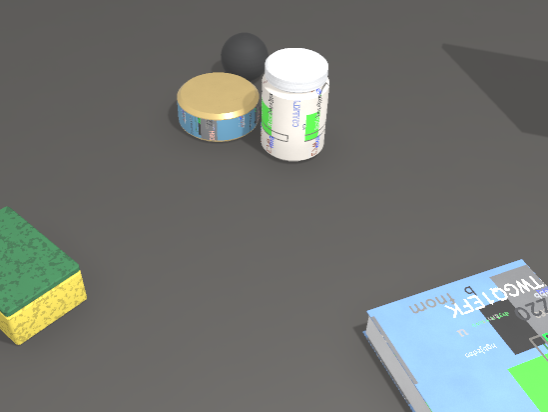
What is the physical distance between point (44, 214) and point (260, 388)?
0.264 meters

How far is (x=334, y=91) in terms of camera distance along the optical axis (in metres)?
0.776

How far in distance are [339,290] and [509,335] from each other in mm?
137

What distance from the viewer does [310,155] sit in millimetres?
674

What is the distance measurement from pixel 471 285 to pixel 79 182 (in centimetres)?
37.0

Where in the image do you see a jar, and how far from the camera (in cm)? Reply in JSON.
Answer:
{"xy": [294, 104], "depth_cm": 62.7}

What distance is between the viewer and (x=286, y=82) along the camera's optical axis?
61.6cm

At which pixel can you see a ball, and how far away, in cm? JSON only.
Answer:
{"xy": [245, 56], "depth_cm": 74.6}

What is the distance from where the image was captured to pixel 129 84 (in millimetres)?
774

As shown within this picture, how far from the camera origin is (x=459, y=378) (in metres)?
0.467

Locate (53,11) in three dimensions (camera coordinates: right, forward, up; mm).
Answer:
(-288, 896, 254)

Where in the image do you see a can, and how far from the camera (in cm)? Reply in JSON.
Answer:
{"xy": [218, 107], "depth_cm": 68.4}

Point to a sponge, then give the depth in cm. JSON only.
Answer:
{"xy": [20, 275], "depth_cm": 50.7}

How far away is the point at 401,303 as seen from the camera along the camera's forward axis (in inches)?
20.27

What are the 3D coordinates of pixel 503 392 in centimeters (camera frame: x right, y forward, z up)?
(15.7, 45.9, -12.7)

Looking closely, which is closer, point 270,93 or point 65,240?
point 65,240

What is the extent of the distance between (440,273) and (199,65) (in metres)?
0.398

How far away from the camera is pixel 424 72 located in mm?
813

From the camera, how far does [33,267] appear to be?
0.513 metres
